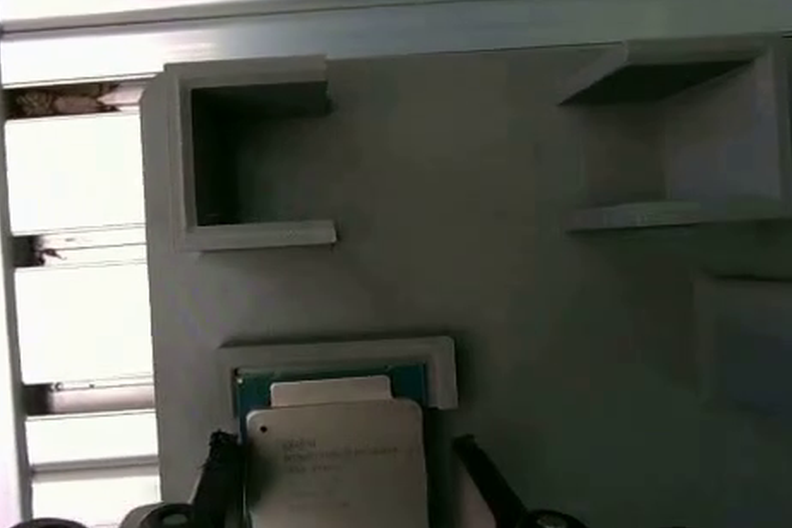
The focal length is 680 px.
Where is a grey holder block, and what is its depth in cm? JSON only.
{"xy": [683, 122], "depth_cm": 16.3}
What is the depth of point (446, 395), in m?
0.159
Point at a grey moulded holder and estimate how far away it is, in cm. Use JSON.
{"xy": [218, 98], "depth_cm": 14.5}
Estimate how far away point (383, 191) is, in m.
0.172
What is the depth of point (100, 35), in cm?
17.9
